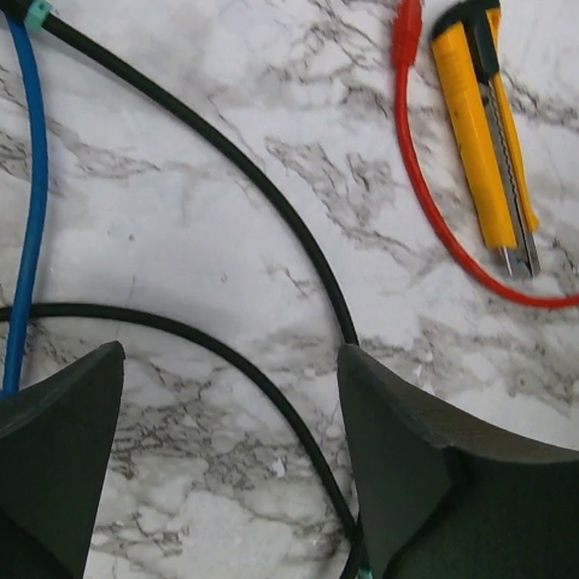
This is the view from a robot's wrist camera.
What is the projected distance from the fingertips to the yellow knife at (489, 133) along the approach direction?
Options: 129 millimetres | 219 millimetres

129 millimetres

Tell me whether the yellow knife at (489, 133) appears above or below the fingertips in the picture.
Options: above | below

above

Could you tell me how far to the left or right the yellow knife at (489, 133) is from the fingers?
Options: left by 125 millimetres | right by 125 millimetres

right by 125 millimetres

